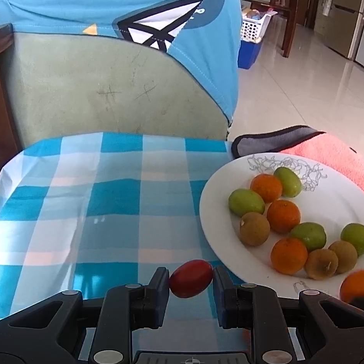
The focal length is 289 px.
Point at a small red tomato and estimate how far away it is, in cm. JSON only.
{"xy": [191, 278], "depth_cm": 13.9}
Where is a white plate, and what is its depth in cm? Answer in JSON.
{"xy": [346, 192], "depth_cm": 30.9}
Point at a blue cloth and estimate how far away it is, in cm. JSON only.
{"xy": [123, 13], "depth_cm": 27.0}
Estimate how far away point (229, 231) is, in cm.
26.1
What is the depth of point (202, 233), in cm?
27.4
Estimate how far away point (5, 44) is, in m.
0.253
